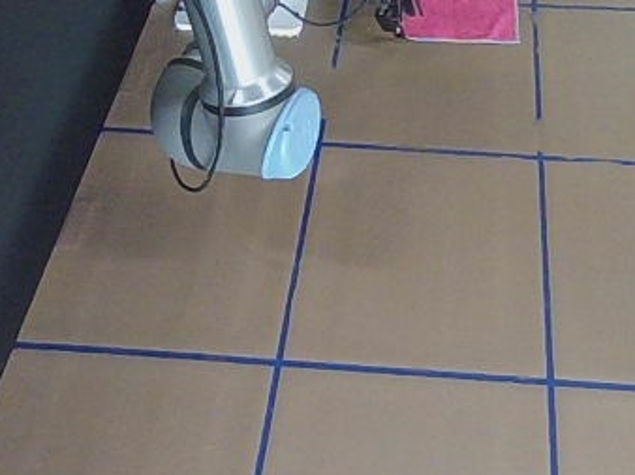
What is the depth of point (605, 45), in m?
1.393
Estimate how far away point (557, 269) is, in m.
1.110
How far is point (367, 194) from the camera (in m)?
1.191
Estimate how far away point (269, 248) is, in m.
1.129
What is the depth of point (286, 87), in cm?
83.2
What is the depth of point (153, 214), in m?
1.167
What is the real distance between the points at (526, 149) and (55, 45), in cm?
88.1
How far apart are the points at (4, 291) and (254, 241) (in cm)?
44.1
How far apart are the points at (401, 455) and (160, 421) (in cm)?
34.3
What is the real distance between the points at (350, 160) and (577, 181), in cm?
40.3
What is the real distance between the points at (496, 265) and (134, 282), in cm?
57.9
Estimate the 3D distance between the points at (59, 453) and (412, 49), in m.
0.911
